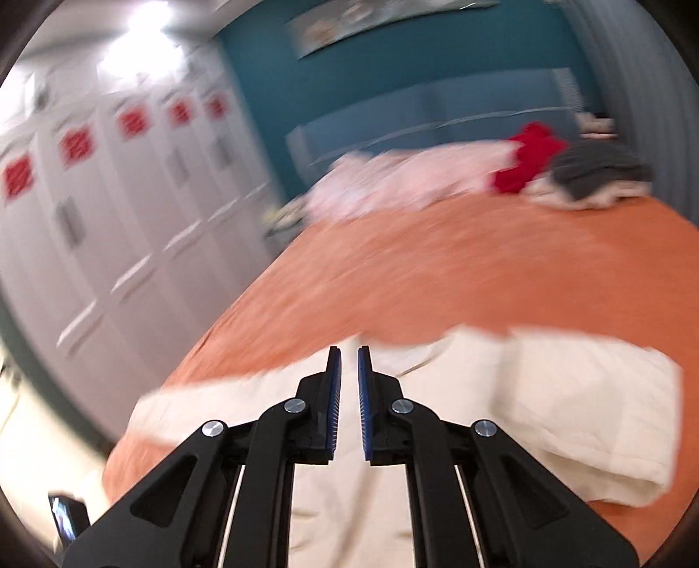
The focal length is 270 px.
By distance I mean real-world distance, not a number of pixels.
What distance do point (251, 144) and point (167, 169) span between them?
0.88 meters

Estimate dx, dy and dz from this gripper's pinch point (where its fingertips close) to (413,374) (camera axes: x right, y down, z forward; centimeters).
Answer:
(10.4, 10.8, 28.0)

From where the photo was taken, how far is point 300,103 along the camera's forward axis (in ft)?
5.33

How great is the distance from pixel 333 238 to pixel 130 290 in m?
1.07

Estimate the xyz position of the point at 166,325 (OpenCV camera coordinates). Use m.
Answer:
(-0.984, 0.223, 1.199)

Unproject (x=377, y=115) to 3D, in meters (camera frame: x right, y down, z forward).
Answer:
(0.181, -1.065, 1.450)

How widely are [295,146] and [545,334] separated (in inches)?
73.31

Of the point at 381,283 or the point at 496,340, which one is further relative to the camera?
the point at 381,283

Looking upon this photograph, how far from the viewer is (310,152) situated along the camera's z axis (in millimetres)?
1699

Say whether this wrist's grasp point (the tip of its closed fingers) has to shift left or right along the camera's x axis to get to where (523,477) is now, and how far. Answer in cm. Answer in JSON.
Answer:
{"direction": "right", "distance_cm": 4.6}

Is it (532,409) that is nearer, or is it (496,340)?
(532,409)

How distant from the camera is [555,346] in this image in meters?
0.34

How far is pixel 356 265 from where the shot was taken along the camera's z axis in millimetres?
873

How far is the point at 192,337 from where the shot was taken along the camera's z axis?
4.379 feet

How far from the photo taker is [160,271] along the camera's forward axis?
1201 mm

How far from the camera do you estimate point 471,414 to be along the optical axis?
0.30 meters

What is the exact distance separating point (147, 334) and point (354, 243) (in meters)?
1.14

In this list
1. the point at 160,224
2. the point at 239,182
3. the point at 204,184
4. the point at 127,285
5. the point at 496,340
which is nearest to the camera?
the point at 496,340

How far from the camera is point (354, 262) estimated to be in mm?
899

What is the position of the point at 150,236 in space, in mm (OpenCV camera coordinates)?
(-1067, -260, 1150)

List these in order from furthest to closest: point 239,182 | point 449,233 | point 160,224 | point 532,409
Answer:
point 239,182 → point 160,224 → point 449,233 → point 532,409

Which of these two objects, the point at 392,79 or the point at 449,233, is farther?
the point at 392,79

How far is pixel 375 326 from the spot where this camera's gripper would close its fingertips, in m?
0.46

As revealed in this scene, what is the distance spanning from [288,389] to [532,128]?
157.2 cm

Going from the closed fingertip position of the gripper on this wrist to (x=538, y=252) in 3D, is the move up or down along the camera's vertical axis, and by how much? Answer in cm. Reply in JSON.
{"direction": "up", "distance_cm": 11.8}

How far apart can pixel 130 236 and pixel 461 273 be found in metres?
1.48

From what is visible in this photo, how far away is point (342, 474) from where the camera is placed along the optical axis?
0.989ft
